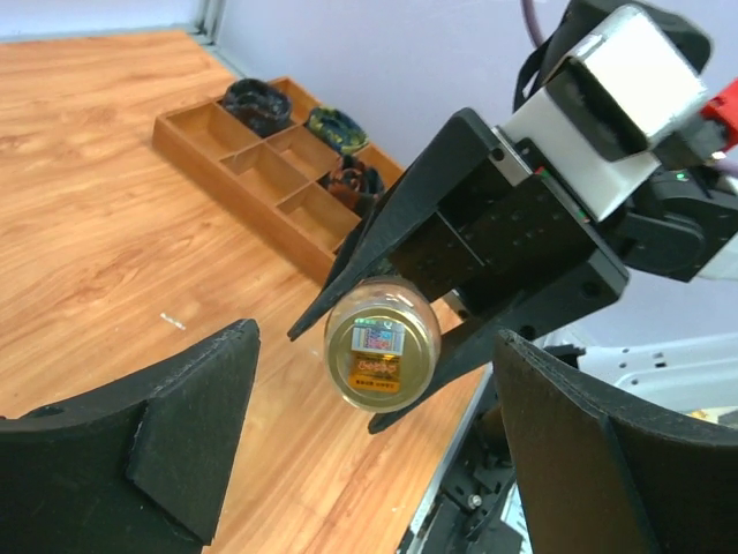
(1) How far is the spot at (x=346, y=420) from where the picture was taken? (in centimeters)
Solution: Close to 45.2 centimeters.
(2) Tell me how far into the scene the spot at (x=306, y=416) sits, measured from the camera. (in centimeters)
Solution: Roughly 43.4 centimeters from the viewpoint.
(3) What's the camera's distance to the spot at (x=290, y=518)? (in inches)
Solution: The depth is 14.7 inches.
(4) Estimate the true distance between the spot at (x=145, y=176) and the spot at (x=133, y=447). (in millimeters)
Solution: That's roughly 515 millimeters.
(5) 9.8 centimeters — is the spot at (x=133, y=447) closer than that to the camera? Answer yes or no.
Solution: yes
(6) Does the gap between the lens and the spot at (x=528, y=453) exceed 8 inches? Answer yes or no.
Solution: no
